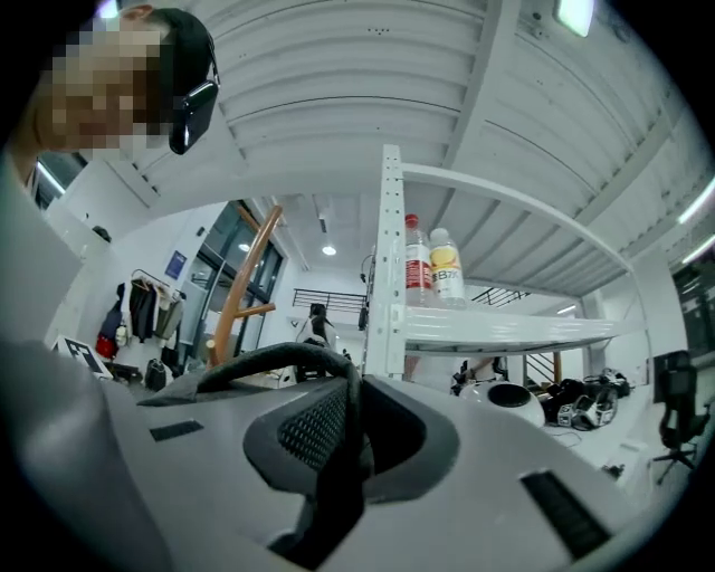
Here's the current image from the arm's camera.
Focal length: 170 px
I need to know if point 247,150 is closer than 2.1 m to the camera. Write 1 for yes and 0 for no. 1
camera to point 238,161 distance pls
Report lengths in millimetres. 1193
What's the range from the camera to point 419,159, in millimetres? 1199
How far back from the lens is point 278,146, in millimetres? 1152
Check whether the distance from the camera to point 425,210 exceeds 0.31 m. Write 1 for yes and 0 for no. 1
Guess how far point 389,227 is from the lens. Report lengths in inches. 11.0
